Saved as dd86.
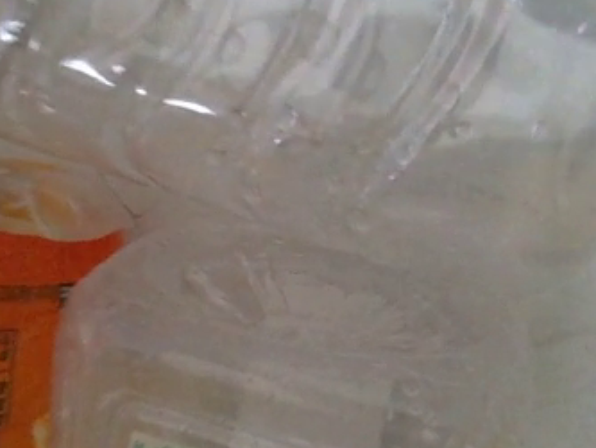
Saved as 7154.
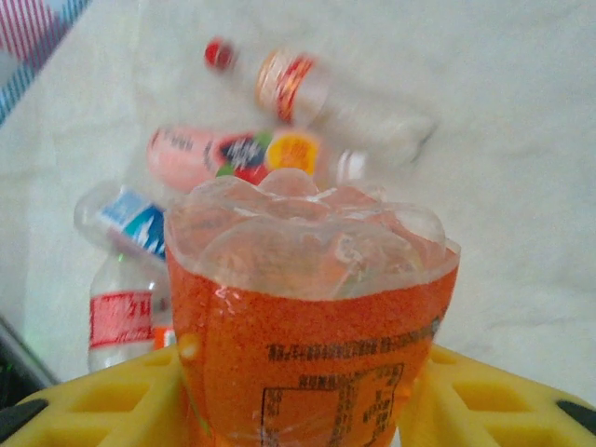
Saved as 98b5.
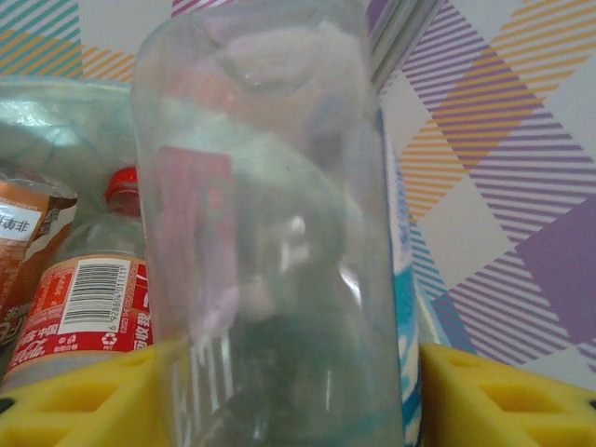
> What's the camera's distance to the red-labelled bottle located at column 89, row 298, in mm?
Roughly 140 mm
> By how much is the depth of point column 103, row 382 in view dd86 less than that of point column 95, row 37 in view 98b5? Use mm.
311 mm
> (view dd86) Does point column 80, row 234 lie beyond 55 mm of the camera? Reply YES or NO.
YES
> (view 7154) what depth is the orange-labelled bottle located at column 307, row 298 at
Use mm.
Roughly 55 mm
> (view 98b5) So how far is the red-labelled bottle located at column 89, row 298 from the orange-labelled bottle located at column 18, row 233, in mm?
Roughly 41 mm
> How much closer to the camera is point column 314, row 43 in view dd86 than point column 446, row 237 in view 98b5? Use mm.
309 mm
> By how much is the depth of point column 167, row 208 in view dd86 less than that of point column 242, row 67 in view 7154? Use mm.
272 mm
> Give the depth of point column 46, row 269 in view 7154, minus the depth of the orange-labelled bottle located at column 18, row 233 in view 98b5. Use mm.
273 mm
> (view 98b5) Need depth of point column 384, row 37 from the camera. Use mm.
Roughly 445 mm
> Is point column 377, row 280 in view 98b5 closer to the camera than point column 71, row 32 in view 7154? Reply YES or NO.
YES
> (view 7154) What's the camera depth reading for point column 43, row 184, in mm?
Roughly 449 mm
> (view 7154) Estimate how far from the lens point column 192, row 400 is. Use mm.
Roughly 65 mm
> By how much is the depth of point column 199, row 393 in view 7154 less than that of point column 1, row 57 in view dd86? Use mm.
27 mm
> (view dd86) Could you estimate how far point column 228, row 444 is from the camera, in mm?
Roughly 74 mm
